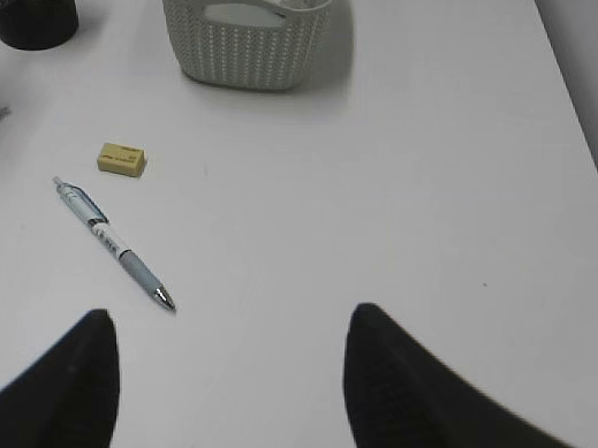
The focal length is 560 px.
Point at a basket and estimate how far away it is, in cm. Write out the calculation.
Location: (250, 40)
Opposite edges: (168, 35), (325, 35)
Size in pixels = 325 − 168 = 157 px
True size ≈ 13.3 cm
Depth = focal length × true size ÷ size in pixels = 560 × 13.3 ÷ 157 = 47.4 cm
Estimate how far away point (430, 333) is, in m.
0.37
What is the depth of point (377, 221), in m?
0.43
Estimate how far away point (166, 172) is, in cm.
44.7
